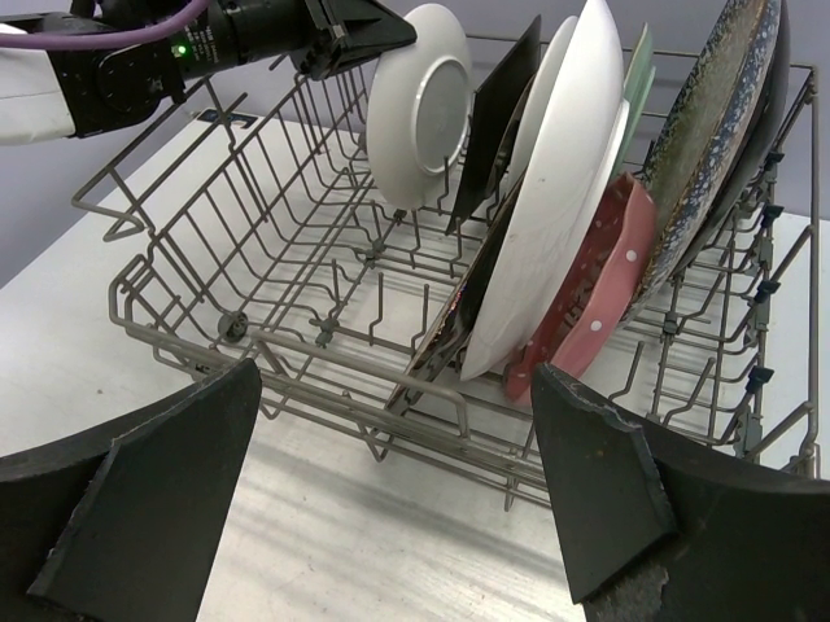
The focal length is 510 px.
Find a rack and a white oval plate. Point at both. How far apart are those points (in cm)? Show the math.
Rack: at (283, 266), depth ~ 60.0 cm
White oval plate: at (551, 219), depth ~ 22.7 cm
Difference across the image ~ 21.8 cm
Depth difference = 60.0 - 22.7 = 37.3 cm
Straight-line distance = sqrt(difference across the image**2 + depth difference**2) = sqrt(21.8**2 + 37.3**2) = 43.2 cm
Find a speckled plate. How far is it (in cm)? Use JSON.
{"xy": [745, 51], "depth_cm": 25.9}
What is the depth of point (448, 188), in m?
0.55
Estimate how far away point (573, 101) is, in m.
0.21
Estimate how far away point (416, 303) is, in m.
0.54
